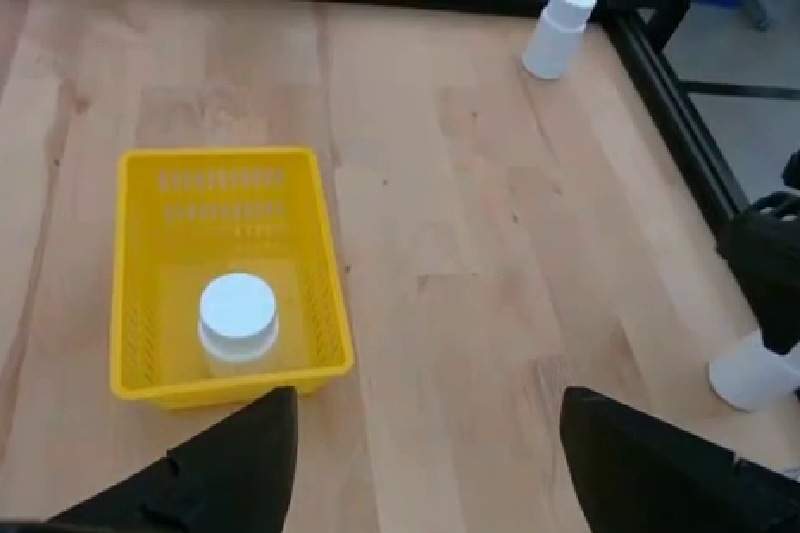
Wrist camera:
Prompt: If the image is rotated 180 degrees, which side of the bottle near 756,376 does the white cap near 238,318 end up on: right or left?
Response: right

Prompt: Of the bottle near 756,376 or the white cap near 238,318, which would a left-moving sweep hit last?
Response: the white cap

Prompt: To retreat from the basket near 223,213, should a gripper at the image's centre head right or left in the picture?
Response: right

